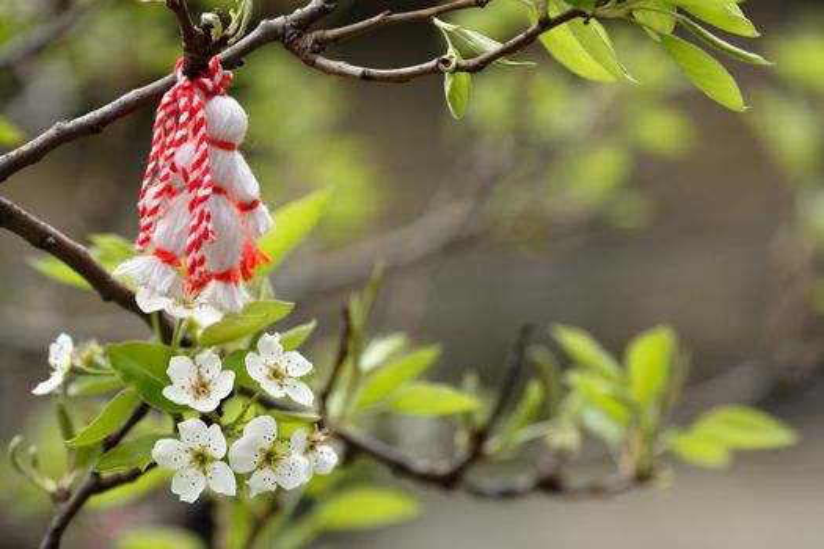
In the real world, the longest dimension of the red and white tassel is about nine centimetres.
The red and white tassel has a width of five centimetres.
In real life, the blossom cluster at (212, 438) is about ten centimetres long.
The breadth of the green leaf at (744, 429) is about two centimetres.
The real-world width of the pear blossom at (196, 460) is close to three centimetres.
